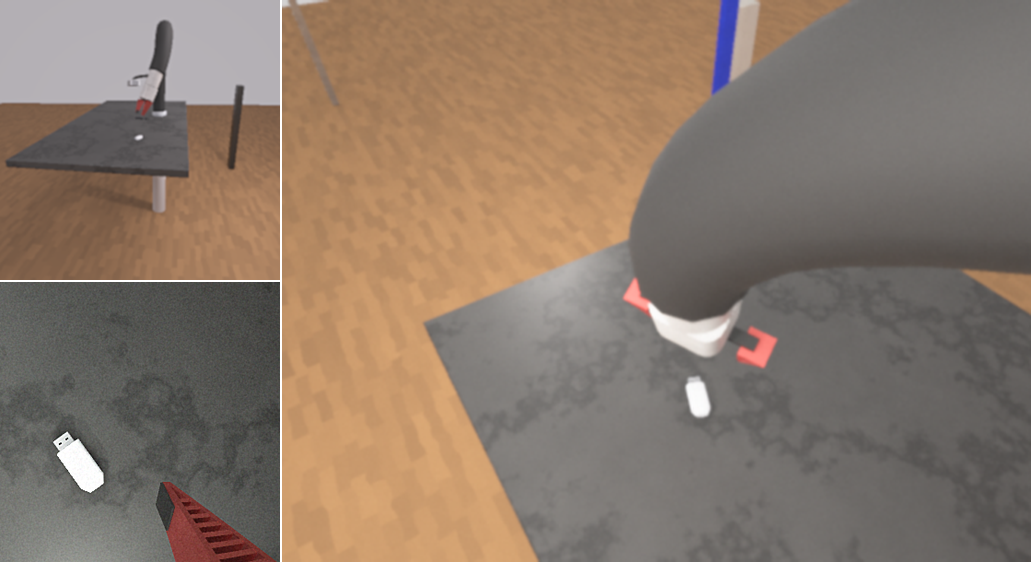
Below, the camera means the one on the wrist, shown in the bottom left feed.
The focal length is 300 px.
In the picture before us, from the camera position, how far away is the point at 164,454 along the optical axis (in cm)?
23.9

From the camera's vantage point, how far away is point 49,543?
0.219 metres

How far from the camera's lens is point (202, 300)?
0.256 meters

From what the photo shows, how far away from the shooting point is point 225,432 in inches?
9.81

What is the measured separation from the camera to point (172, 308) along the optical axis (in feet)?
0.822

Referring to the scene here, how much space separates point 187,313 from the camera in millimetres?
253

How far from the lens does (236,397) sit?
0.831 ft

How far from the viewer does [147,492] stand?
0.235m

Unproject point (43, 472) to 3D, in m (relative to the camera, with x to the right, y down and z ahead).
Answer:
(-0.074, 0.039, 0.222)

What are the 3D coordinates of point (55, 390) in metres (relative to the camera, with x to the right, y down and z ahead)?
(-0.066, -0.025, 0.229)

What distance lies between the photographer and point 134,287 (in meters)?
0.247
